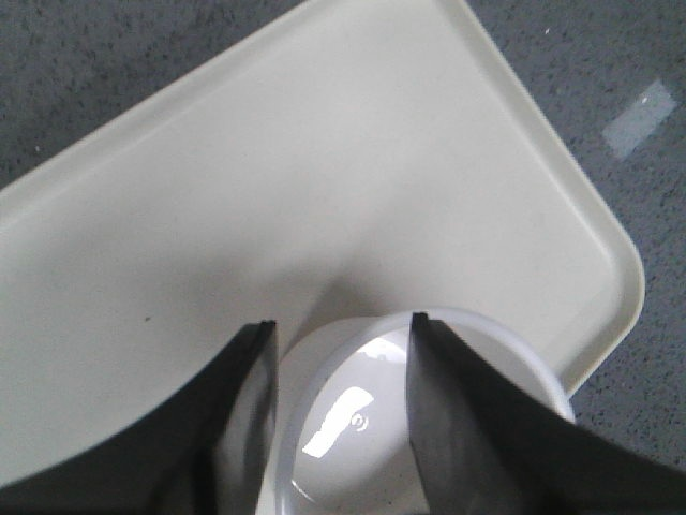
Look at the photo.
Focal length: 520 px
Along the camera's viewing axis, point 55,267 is 20.9 centimetres out.
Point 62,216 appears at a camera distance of 21.2 centimetres.
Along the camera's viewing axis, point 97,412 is 20.7 centimetres out.
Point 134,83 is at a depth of 22.9 centimetres.
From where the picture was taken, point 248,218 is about 23.2 centimetres away.
